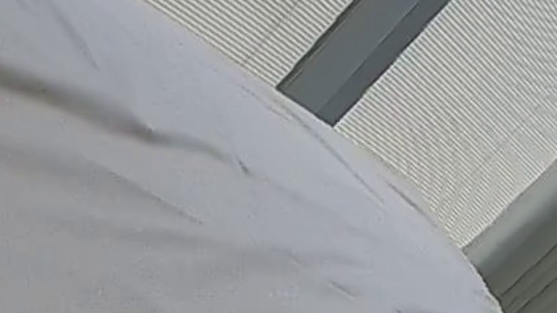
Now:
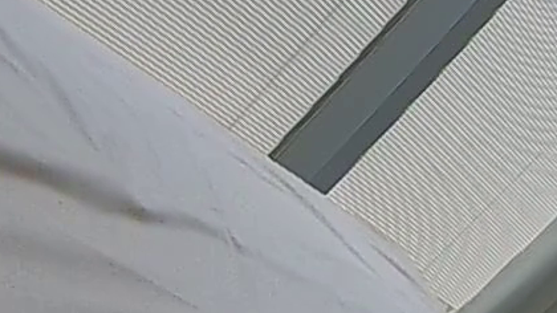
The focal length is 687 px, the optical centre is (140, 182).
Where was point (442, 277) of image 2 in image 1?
[448, 213]
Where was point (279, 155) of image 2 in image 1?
[284, 88]
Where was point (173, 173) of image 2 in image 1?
[178, 98]
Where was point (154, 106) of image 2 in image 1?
[158, 36]
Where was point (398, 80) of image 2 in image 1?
[405, 10]
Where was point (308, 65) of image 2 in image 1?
out of view
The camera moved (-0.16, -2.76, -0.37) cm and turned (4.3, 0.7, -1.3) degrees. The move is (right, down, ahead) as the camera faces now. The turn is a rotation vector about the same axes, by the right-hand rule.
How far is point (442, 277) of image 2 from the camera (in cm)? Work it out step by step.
Same point in image 1: (448, 213)
Lens distortion: too large to triangulate
Depth by eye ≈ 181.0 cm
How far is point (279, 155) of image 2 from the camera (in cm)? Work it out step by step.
Same point in image 1: (284, 88)
Lens distortion: small
Without the rotation = (284, 88) rotated by (-4.3, -0.7, 1.3) degrees = (276, 143)
Disparity in y = 143 - 155 = -12 px
Pixels from centre = 143 - 182 = -39 px
Depth = (focal length * move down - pixels from centre * move ahead) / disparity = (687 * (-2.76) - (-39) * (-0.37)) / (-12) = (-1896.12 - 14.43) / (-12) = -1910.55 / (-12) = 159.2 cm
